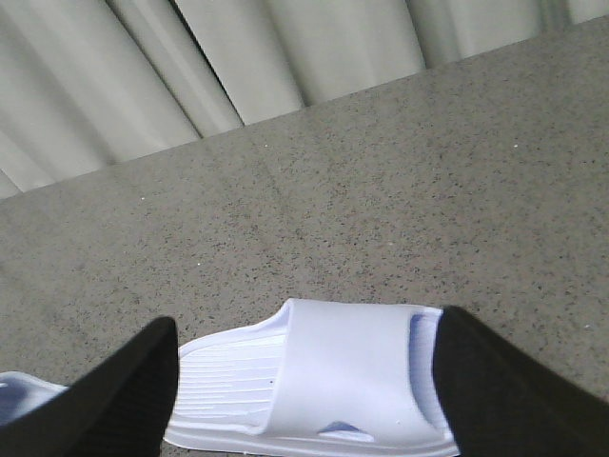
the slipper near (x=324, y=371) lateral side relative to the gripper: right
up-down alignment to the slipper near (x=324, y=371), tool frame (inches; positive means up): -4.2
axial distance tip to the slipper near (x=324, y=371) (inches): 4.8
